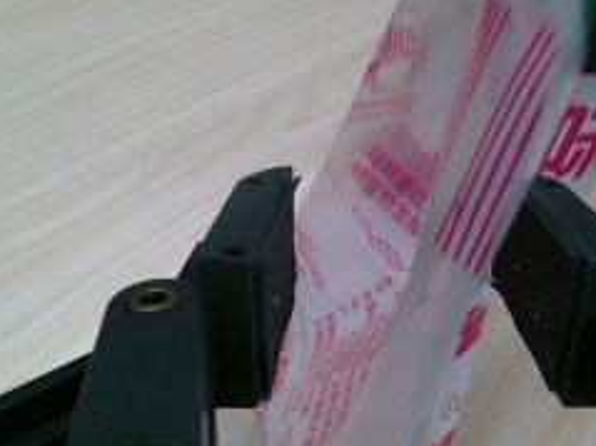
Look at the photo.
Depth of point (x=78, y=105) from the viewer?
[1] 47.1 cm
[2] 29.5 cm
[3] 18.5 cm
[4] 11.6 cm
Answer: 2
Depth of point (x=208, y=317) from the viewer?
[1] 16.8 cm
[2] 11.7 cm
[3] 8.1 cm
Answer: 3
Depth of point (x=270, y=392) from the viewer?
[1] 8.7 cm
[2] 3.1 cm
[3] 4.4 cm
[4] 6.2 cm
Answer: 1
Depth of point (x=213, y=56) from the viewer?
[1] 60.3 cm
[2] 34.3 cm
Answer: 2
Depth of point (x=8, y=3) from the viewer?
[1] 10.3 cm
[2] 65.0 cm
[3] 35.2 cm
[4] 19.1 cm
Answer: 3
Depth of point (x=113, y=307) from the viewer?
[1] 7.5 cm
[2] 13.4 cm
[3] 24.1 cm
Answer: 1
